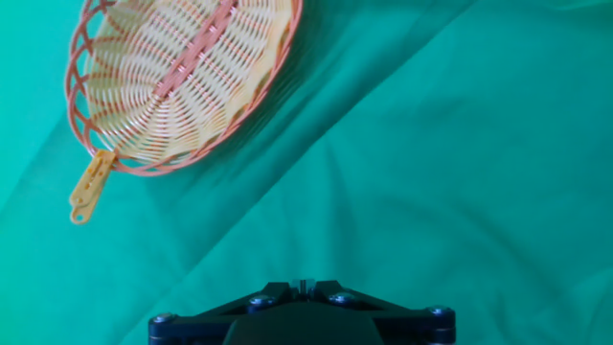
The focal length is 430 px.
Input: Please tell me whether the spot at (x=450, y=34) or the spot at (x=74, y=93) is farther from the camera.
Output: spot at (x=74, y=93)
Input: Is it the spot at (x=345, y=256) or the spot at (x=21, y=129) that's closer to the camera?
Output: spot at (x=345, y=256)
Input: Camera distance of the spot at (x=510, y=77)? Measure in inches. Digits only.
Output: 10.5
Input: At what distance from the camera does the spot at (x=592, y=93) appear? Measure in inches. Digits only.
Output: 10.0
